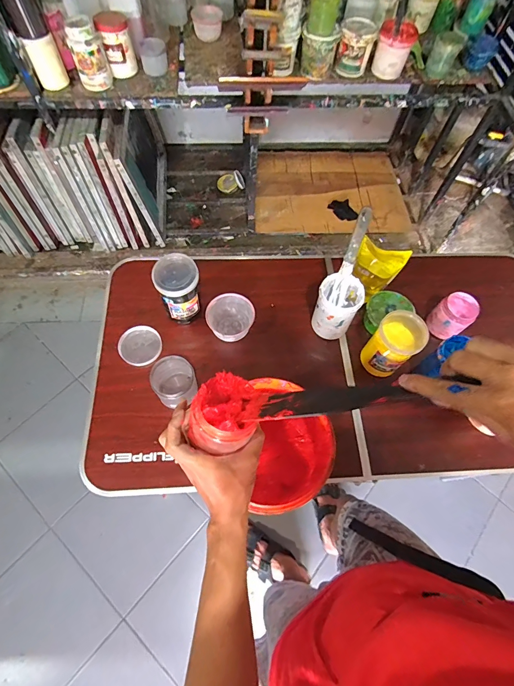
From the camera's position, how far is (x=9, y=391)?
149.2 cm

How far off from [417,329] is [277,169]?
5.140ft

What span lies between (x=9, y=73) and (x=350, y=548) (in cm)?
161.2

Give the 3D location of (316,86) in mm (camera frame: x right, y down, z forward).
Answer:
(199, -863, 1175)

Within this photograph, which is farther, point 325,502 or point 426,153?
point 426,153

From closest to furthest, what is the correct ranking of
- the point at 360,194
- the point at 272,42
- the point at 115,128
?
the point at 272,42
the point at 115,128
the point at 360,194

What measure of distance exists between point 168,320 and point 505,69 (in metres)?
1.48

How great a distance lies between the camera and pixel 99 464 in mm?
719

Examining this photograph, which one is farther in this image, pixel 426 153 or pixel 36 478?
pixel 426 153

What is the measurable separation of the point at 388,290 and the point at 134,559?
122.7 centimetres

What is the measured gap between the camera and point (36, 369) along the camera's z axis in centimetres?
153.9

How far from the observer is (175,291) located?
30.71 inches

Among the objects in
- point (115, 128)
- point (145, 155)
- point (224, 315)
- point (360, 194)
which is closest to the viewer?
point (224, 315)

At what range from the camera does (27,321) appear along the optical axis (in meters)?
1.68

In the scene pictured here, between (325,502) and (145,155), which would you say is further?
(145,155)

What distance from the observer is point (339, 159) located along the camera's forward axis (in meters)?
2.00

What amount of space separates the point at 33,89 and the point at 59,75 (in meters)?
0.09

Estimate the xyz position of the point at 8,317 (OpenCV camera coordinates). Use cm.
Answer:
(-119.3, -12.2, 167.6)

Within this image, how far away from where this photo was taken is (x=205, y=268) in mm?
942

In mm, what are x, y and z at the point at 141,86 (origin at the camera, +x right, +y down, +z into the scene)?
(-391, -872, 1184)

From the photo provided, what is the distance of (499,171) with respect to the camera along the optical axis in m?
1.31

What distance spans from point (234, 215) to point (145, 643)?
70.25 inches

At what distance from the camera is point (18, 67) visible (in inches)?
41.47
